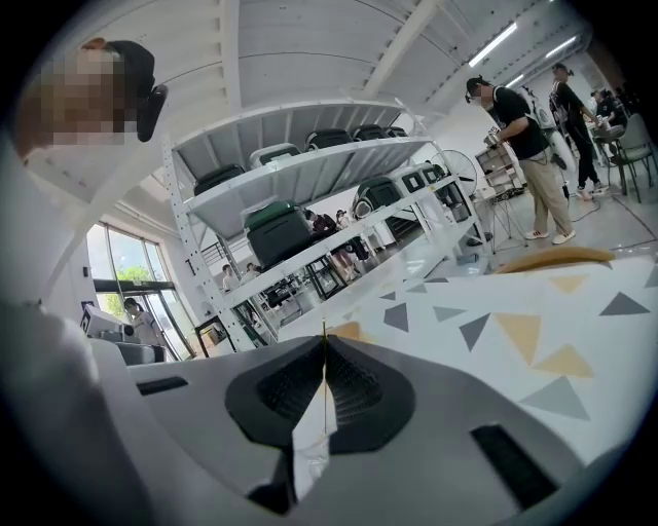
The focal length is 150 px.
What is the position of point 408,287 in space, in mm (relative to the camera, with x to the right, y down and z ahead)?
(244, 84, 443)

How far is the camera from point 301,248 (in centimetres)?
69.3

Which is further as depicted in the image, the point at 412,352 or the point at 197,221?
the point at 197,221

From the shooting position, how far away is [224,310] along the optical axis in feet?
1.61

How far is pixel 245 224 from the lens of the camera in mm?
659

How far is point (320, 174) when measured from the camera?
37.42 inches

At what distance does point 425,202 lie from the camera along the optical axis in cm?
161.7

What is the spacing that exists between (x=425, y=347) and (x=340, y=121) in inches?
60.76

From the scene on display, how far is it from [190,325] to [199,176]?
6165 mm

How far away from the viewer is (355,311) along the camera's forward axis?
50.7 cm

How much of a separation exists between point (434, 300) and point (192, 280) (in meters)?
8.04

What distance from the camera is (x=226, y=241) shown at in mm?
1028

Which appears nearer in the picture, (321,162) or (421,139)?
(321,162)

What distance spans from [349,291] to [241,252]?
6346 millimetres

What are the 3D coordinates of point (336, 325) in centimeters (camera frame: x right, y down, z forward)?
(2.4, 21.5, 48.7)

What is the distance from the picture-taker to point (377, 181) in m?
0.98

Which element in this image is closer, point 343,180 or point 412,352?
point 412,352
